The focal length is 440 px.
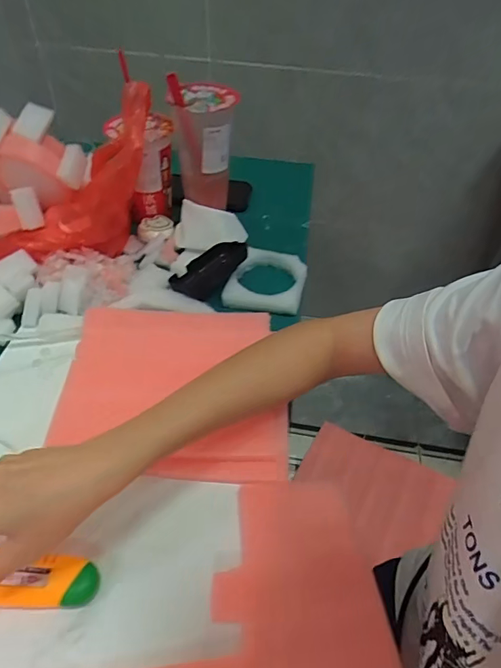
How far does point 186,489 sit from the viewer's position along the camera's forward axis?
0.375 m

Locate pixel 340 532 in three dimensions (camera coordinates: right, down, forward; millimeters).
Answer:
(74, 161, 358)

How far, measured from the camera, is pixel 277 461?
0.388m

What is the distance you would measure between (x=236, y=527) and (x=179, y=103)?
473mm

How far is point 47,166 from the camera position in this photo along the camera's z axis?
479mm

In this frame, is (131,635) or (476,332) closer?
(476,332)

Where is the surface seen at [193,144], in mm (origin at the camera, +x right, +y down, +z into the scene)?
(-70, -232, 539)

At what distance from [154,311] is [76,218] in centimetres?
13.9

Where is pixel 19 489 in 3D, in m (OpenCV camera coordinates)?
(-0.141, 0.095, 0.268)

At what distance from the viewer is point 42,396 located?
0.435 meters

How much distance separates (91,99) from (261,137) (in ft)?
1.443

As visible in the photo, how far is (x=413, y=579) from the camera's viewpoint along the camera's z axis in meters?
0.420

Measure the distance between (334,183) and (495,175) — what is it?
1.333ft

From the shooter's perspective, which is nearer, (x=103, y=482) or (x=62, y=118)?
(x=103, y=482)

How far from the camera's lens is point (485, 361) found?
283 millimetres

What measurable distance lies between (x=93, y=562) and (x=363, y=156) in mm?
1206

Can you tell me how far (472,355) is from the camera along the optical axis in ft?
0.928

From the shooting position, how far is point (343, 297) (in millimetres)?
1348

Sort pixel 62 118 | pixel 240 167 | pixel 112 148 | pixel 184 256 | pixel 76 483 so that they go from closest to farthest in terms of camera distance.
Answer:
pixel 76 483 < pixel 112 148 < pixel 184 256 < pixel 240 167 < pixel 62 118

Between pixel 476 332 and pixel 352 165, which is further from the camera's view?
pixel 352 165

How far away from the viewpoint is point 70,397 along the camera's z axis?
1.340 ft

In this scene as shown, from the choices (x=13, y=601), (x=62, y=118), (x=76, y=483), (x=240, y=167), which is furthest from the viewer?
(x=62, y=118)

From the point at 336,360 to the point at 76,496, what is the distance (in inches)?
8.22
